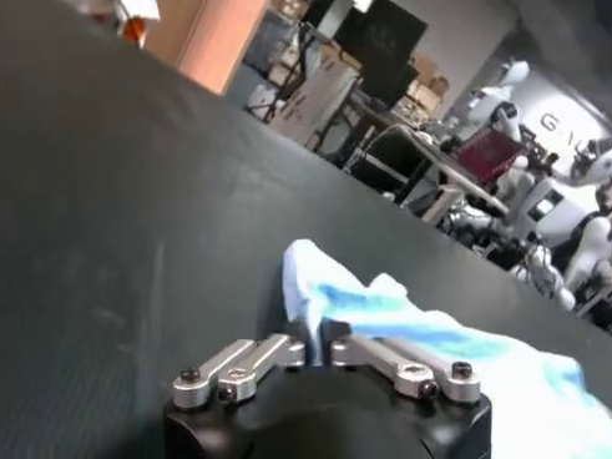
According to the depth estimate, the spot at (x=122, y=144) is 30.3 cm from the camera.
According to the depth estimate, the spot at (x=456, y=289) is 47.3 cm from the camera.
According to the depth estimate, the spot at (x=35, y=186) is 21.5 cm from the camera.
